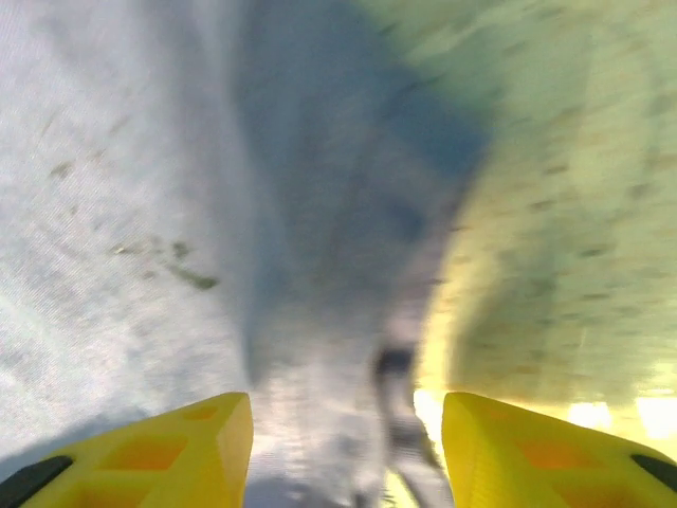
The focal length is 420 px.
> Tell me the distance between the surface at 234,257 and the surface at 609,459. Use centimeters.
8.5 cm
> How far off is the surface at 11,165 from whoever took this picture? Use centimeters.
11.7 cm
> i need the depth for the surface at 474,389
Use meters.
0.096 m
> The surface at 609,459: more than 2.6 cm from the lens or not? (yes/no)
Yes
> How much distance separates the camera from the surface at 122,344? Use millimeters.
129 mm
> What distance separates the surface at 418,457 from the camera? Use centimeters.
10.8 cm
